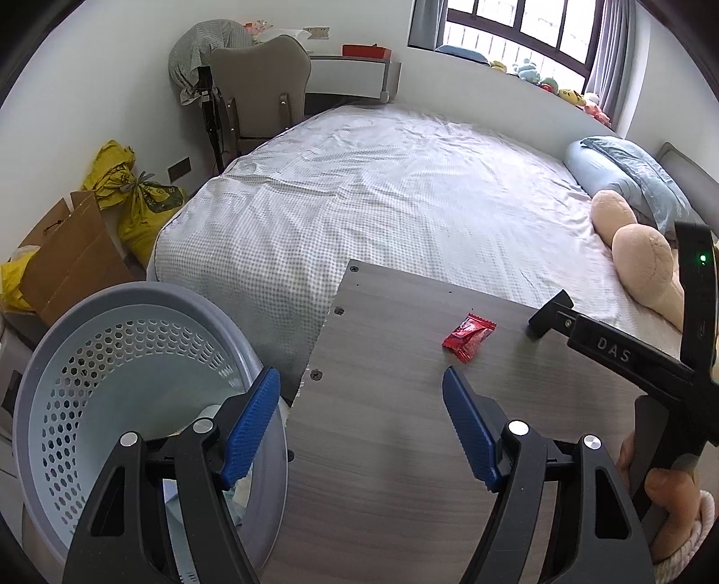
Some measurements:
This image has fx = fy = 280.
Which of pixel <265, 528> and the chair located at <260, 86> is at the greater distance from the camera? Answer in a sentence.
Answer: Measured from the camera, the farther of pixel <265, 528> and the chair located at <260, 86> is the chair located at <260, 86>.
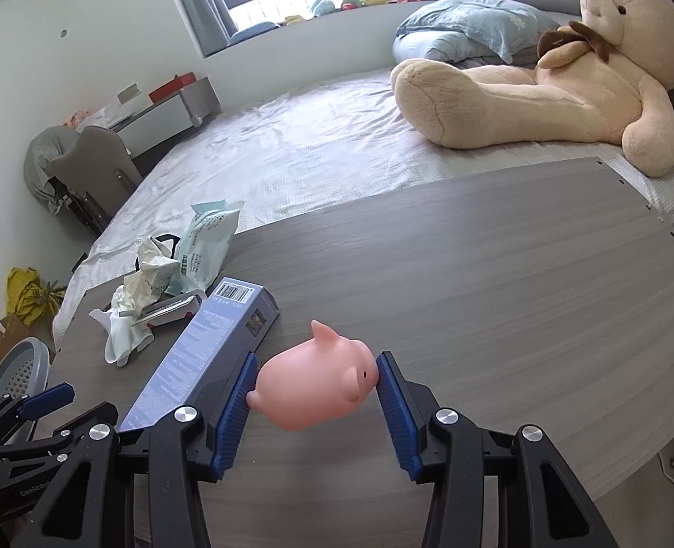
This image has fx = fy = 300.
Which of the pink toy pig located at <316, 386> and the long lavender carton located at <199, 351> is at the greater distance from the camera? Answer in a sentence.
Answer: Measured from the camera, the farther of the pink toy pig located at <316, 386> and the long lavender carton located at <199, 351> is the long lavender carton.
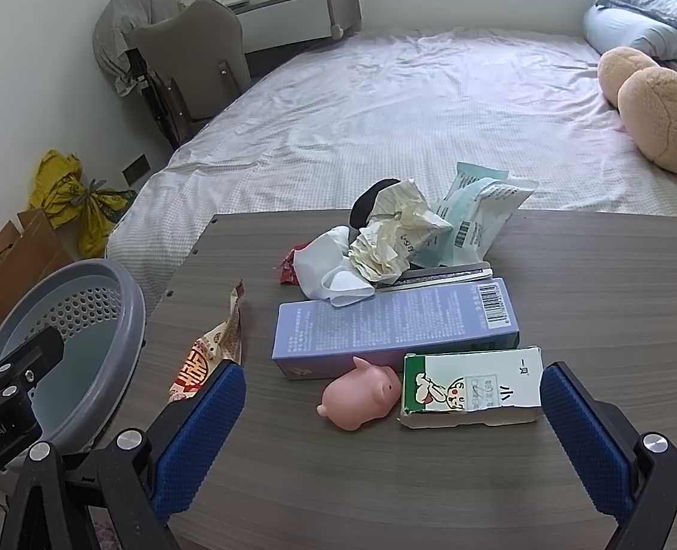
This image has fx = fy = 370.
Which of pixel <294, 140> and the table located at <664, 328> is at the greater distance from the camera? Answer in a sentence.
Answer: Measured from the camera, the farther of pixel <294, 140> and the table located at <664, 328> is pixel <294, 140>.
